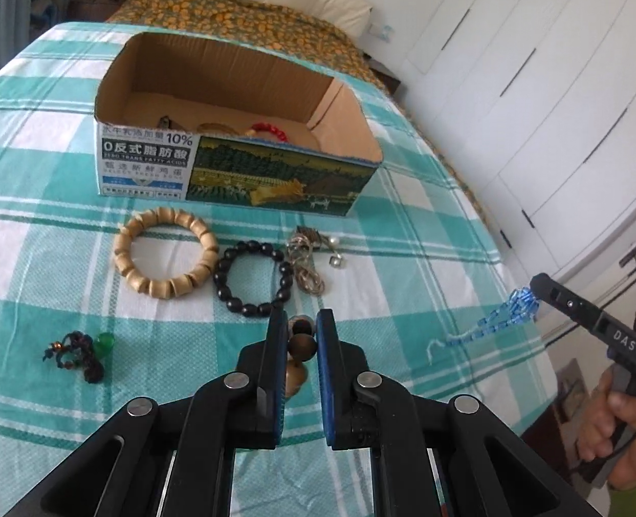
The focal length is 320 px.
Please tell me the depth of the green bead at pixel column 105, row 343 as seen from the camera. 17.1 centimetres
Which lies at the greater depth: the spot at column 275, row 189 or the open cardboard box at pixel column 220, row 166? The spot at column 275, row 189
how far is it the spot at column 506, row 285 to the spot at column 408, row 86 262.7 centimetres
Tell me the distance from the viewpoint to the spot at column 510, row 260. 177.2 centimetres
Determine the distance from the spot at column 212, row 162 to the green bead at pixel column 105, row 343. 16.6 centimetres
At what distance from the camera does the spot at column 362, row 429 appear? 6.8 centimetres
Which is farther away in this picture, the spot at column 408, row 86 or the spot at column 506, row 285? The spot at column 408, row 86
